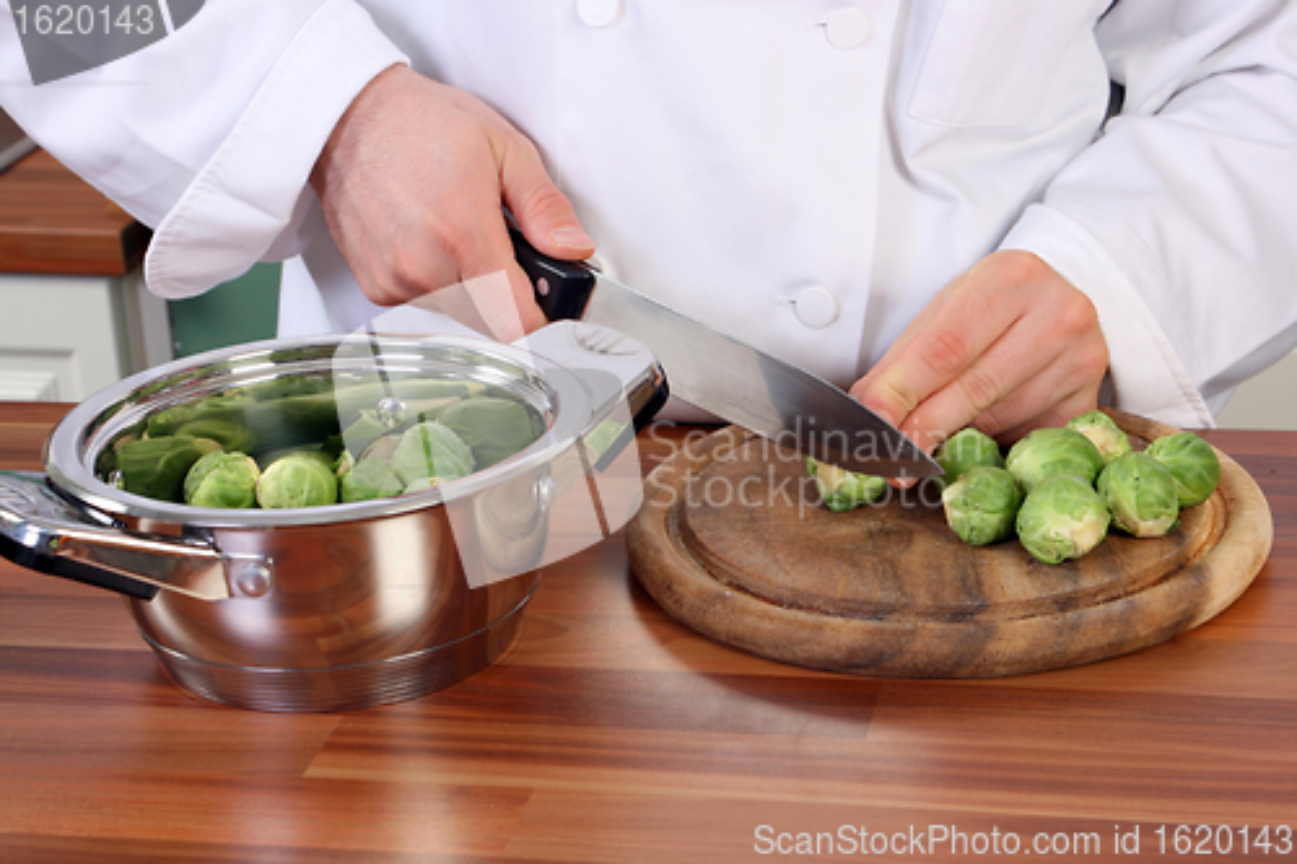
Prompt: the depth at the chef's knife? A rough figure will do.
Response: Around 74 centimeters

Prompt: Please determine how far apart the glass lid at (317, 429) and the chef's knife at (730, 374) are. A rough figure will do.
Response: Around 18 centimeters

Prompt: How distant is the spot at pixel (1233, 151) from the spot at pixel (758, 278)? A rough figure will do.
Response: Around 24 centimeters

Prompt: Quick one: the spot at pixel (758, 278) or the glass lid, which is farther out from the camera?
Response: The spot at pixel (758, 278)

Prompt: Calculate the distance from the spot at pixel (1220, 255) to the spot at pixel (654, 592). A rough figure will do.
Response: Around 35 centimeters

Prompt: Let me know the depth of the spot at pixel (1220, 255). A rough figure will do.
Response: Around 85 centimeters

